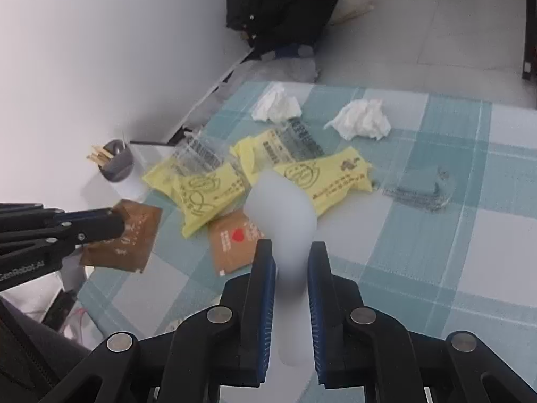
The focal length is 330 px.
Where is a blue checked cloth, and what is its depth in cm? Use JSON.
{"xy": [488, 265], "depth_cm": 19.6}
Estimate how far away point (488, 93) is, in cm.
87.4
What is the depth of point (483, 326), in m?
0.171
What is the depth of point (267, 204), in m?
0.121
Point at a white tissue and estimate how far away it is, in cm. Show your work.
Location: (361, 116)
Endpoints: (330, 120), (386, 118)
Apparent size = sqrt((386 - 330)^2 + (120 - 118)^2) = 56 px
Physical size: about 5.5 cm
Depth = focal length * physical size / apparent size = 330 * 5.5 / 56 = 32.4 cm
